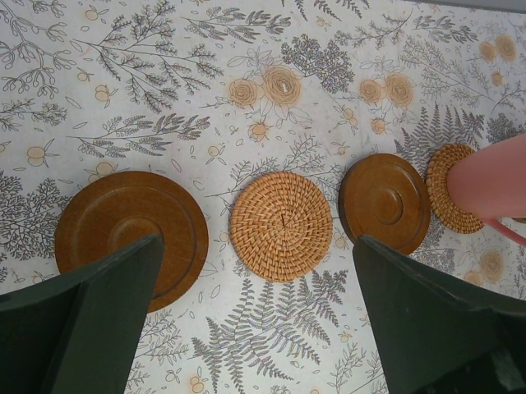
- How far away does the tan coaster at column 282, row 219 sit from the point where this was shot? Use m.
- The tan coaster at column 282, row 219 sits about 0.289 m away.
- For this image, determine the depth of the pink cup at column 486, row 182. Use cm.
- That's 31.0 cm.
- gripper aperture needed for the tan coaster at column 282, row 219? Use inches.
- Just about 3.8 in.
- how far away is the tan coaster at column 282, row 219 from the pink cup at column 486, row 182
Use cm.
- Approximately 20.6 cm.
